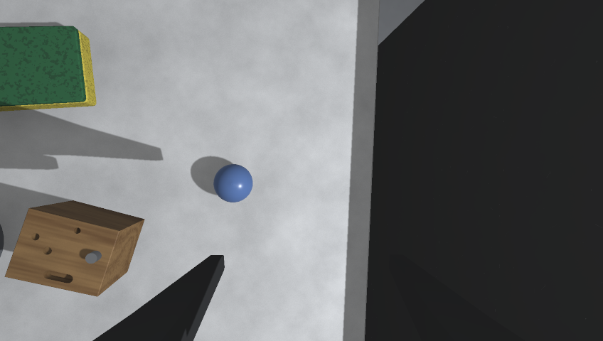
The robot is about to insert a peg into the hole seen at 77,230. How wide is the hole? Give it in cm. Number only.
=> 0.5
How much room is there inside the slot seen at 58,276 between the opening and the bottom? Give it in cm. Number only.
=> 0.8
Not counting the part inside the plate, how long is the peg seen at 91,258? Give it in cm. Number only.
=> 0.7
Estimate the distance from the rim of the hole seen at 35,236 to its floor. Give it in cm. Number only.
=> 0.6
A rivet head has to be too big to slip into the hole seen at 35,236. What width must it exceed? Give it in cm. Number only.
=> 0.6
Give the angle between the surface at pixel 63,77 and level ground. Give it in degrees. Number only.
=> 0
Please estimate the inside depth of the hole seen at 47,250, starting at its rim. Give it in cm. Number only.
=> 0.4
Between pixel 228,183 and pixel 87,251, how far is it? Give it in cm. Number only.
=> 12.8
